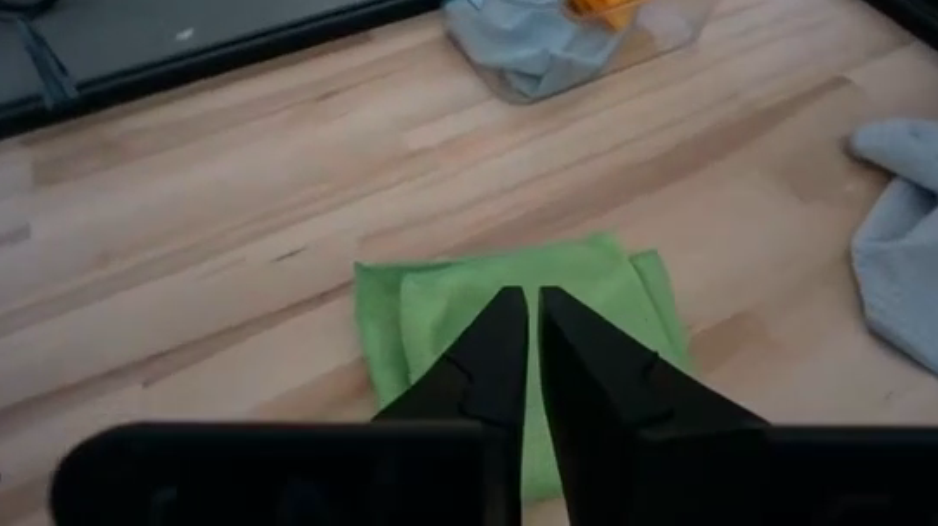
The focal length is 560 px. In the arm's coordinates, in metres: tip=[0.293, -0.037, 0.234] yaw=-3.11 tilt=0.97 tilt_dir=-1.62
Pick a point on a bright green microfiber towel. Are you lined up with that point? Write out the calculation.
Bright green microfiber towel: at (421, 300)
Where the gripper would land, going straight down: (456, 510)
Error right in the image ≈ -0.026 m
Error up in the image ≈ 0.104 m
Image right, in the arm's axes = (cos(yaw), sin(yaw)) = (cos(-3.11), sin(-3.11)) = (-1.000, -0.032)
Image up, in the arm's axes = (-sin(yaw), cos(yaw)) = (0.032, -1.000)
Move = error right · image right + error up · image up = -0.026 · (-1.000, -0.032) + 0.104 · (0.032, -1.000) = (0.029, -0.103) m
Target = tip + move = (0.293, -0.037) + (0.029, -0.103) = (0.322, -0.140) m
Distance to move = √(0.029² + (-0.103)²) = 0.107 m
Lined up (within 0.02 m)? 0.107 ≥ 0.02, so no
